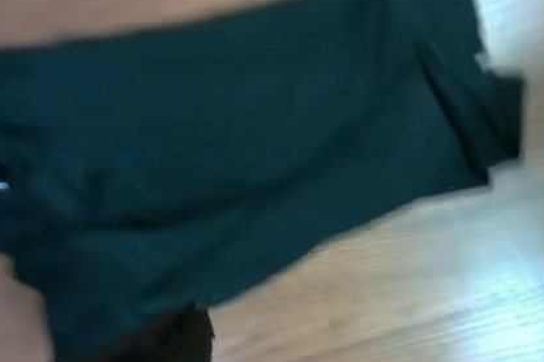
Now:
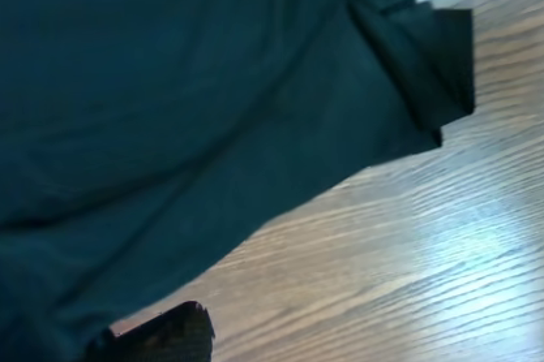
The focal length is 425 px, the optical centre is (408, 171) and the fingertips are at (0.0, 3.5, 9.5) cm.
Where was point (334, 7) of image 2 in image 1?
[410, 64]
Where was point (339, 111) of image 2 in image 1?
[404, 149]
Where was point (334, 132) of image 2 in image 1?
[397, 167]
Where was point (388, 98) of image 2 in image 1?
[447, 141]
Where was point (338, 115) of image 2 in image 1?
[402, 153]
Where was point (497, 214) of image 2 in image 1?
[536, 256]
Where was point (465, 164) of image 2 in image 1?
[511, 209]
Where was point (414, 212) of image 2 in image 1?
[461, 247]
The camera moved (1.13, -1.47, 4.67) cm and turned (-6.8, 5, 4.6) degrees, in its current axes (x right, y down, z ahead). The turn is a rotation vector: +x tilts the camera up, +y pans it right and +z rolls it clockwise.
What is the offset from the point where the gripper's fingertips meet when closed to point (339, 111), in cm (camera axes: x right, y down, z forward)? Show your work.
Match in image 1: (404, 149)
Lens distortion: small
With the camera's turn undone = (404, 149) rotated by (6.8, -5, -4.6) degrees = (363, 100)
Shift in x = 363 - 339 = 24 px
Pixels from centre = 363 - 408 = -45 px
Depth = (focal length · move right - pixels from centre · move ahead) / shift = (425 · 1.13 - (-45) · 4.67) / 24 = (480.25 - (-210.15)) / 24 = 690.4 / 24 = 28.8 cm
Right of the camera = (x - centre x) · depth / focal length = (339 - 408) · 28.8 / 425 = -4.7 cm
Down from the camera = (y - centre y) · depth / focal length = (111 - 171) · 28.8 / 425 = -4.1 cm
Offset = (right, down, depth) - fingertips = (-4.7, -4.1, 28.8) - (0.0, 3.5, 9.5) = (-4.7, -7.6, 19.3) cm
If I closed now, would that point be between the fingertips? no
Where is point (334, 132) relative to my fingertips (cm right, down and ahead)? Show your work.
Match in image 1: (397, 167)
Lens distortion: small
With the camera's turn undone = (397, 167) rotated by (6.8, -5, -4.6) degrees = (357, 119)
Shift in x = 357 - 334 = 23 px
Pixels from centre = 357 - 408 = -51 px
Depth = (focal length · move right - pixels from centre · move ahead) / shift = (425 · 1.13 - (-51) · 4.67) / 23 = (480.25 - (-238.17)) / 23 = 718.42 / 23 = 31.2 cm
Right of the camera = (x - centre x) · depth / focal length = (334 - 408) · 31.2 / 425 = -5.4 cm
Down from the camera = (y - centre y) · depth / focal length = (132 - 171) · 31.2 / 425 = -2.9 cm
Offset = (right, down, depth) - fingertips = (-5.4, -2.9, 31.2) - (0.0, 3.5, 9.5) = (-5.4, -6.4, 21.7) cm
If I closed now, would that point be between the fingertips? no
